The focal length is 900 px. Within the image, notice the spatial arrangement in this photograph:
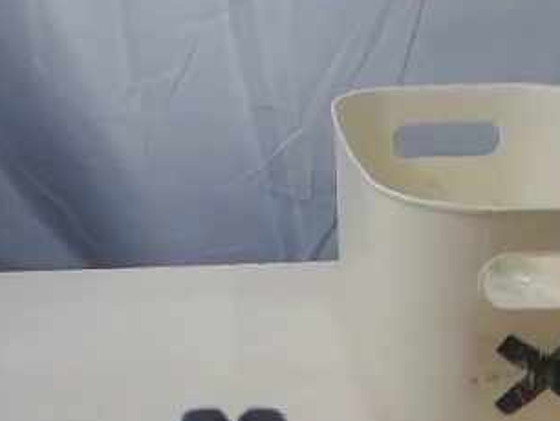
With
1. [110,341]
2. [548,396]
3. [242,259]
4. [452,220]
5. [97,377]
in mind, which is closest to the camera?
[452,220]

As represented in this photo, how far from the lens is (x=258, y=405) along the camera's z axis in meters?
0.528

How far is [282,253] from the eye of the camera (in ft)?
2.897

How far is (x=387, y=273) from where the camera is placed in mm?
459

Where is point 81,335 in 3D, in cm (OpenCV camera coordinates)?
(-13.4, 8.5, 60.1)

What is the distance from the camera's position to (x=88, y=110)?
0.836m

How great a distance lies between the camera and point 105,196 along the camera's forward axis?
883 millimetres

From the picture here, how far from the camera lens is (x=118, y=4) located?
79.3 centimetres

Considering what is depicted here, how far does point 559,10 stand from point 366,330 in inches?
16.62

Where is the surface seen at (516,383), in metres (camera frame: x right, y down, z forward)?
(0.118, 0.087, 0.459)

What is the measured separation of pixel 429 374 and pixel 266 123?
0.408 meters

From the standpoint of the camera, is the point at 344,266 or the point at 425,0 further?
the point at 425,0

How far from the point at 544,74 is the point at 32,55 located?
18.18 inches

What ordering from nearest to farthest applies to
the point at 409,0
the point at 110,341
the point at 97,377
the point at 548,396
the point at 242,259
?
the point at 548,396, the point at 97,377, the point at 110,341, the point at 409,0, the point at 242,259

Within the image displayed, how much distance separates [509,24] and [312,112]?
0.184 meters

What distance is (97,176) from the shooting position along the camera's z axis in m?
0.873

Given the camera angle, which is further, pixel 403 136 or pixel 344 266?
pixel 403 136

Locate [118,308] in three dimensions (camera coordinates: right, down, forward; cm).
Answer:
(-11.7, 7.1, 64.1)

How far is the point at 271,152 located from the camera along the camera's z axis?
33.01 inches

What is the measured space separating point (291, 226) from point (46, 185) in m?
0.250

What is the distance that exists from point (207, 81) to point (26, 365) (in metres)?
0.344

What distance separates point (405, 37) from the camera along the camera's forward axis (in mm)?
794
